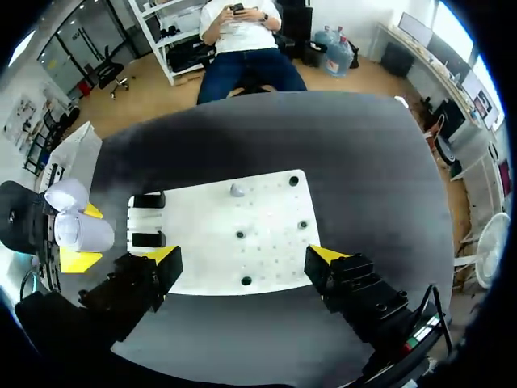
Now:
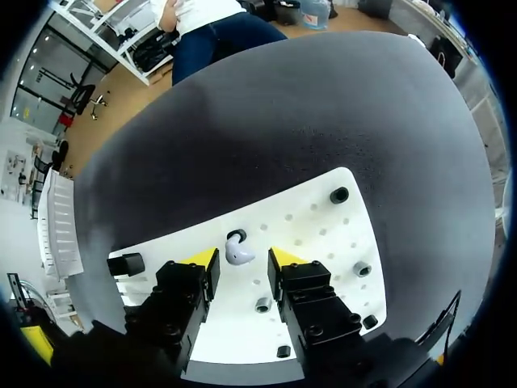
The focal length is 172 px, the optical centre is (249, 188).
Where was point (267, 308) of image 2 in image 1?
[243, 235]
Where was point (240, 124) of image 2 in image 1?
[250, 137]
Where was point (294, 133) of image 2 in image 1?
[278, 148]
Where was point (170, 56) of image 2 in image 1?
[201, 66]
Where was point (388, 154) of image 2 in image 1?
[333, 170]
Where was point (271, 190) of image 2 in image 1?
[258, 173]
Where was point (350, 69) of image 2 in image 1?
[326, 118]
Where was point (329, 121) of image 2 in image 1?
[299, 146]
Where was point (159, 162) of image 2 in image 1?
[194, 145]
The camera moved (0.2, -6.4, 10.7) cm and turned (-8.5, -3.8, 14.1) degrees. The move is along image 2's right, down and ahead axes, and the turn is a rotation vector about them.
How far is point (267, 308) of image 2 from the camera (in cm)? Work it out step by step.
Match in image 1: (243, 235)
Lens distortion: too large to triangulate
Depth by eye ≈ 10.6 cm
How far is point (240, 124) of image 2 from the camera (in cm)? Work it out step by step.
Match in image 1: (250, 137)
Lens distortion: small
With the camera's turn undone = (250, 137) rotated by (8.5, 3.8, -14.1) degrees = (245, 108)
Parallax in y = 108 - 124 = -16 px
Pixels from centre = 108 - 188 = -80 px
Depth = (focal length * move down - pixels from centre * move ahead) / parallax = (172 * (-6.4) - (-80) * 10.7) / (-16) = (-1100.8 - (-856)) / (-16) = -244.8 / (-16) = 15.3 cm
